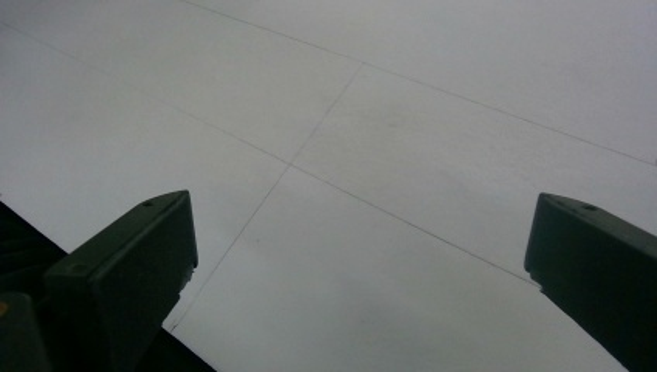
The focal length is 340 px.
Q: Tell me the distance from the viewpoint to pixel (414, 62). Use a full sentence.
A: The depth of pixel (414, 62) is 9.1 in.
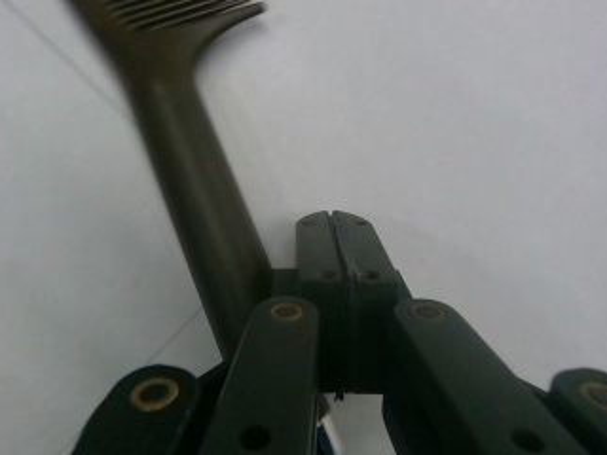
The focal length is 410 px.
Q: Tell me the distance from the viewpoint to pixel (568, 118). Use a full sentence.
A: The depth of pixel (568, 118) is 4.7 in.
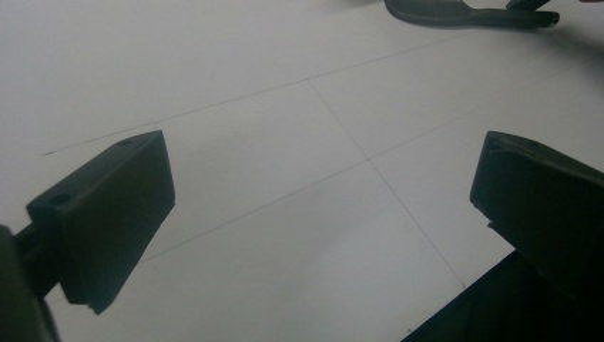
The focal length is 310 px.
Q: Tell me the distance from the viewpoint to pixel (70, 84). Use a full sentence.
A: The depth of pixel (70, 84) is 8.6 in.
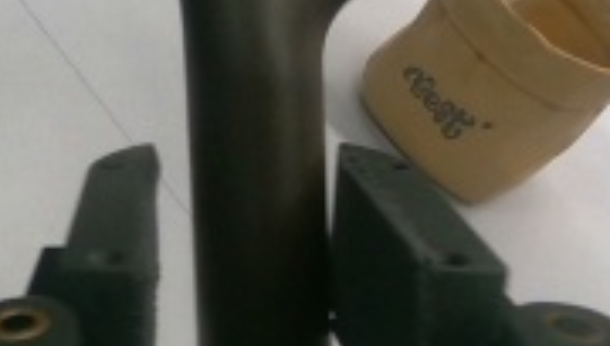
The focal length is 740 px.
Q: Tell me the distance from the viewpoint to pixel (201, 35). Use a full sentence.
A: The depth of pixel (201, 35) is 4.1 in.
